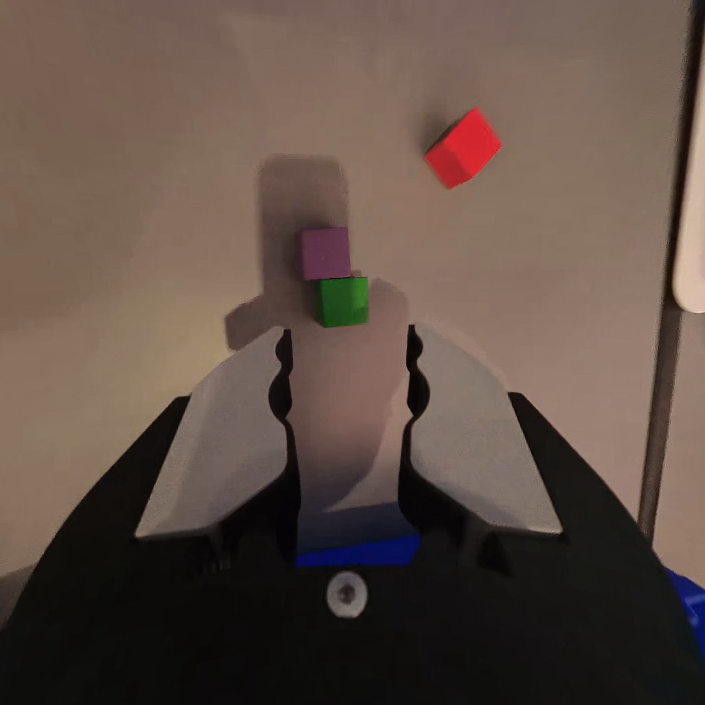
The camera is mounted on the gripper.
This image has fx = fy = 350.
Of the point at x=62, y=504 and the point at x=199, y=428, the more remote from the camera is the point at x=62, y=504.
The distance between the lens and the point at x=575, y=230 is two hundred thirty-nine millimetres.
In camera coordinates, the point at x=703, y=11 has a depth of two hundred thirty-three millimetres.
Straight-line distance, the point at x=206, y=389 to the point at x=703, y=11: three hundred eighty-eight millimetres.
